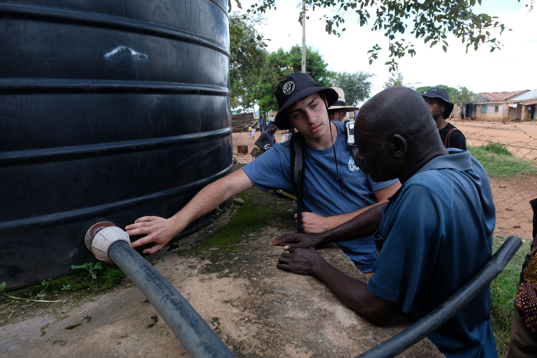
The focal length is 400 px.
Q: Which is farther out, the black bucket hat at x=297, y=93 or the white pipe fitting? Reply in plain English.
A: It's the black bucket hat.
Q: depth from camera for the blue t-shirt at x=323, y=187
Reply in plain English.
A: 1.80 m or so.
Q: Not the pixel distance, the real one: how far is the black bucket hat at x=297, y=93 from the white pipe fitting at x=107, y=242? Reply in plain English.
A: ~0.95 m
